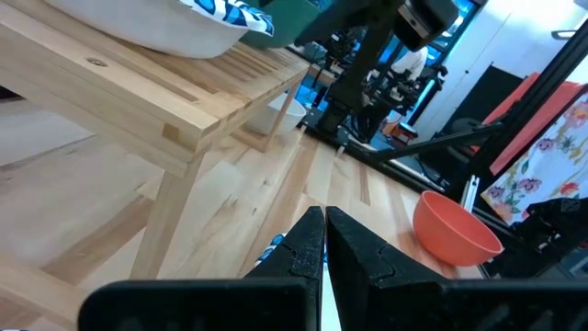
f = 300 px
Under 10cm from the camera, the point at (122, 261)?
No.

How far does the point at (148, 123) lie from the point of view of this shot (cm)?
About 12.5cm.

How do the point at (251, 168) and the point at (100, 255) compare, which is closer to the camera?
the point at (100, 255)

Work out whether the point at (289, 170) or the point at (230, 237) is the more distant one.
The point at (289, 170) is further.

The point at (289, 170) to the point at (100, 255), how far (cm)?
Somewhere around 33.8cm.

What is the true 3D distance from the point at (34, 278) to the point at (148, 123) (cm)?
Roughly 17.1cm.

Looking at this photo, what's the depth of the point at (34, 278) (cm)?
Close to 20.3cm.

